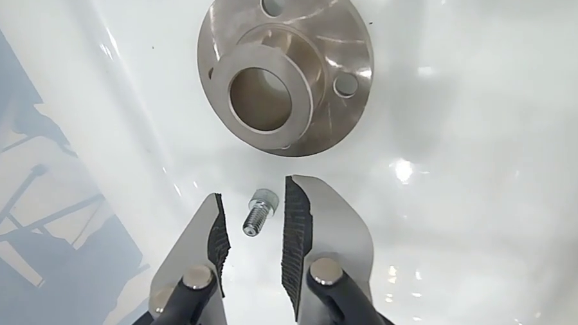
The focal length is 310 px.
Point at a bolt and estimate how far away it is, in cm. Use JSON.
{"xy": [258, 212], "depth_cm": 13.5}
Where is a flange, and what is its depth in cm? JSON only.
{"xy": [282, 70], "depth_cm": 7.7}
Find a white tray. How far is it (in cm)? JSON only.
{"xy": [464, 209], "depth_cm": 11.4}
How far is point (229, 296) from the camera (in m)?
0.221
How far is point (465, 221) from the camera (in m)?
0.117
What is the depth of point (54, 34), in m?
0.115
